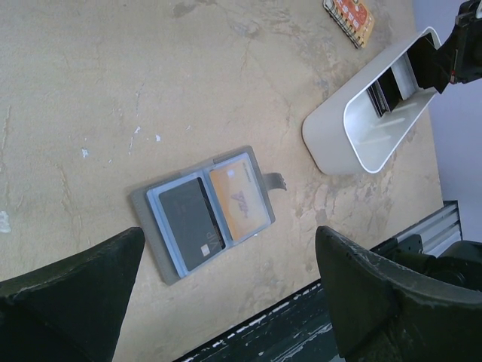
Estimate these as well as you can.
How long is the orange-gold card? Tell me briefly.
Roughly 88 mm.
Where along the depth axis is the orange-gold card, counting from the camera? Tell me briefly.
Maybe 341 mm.
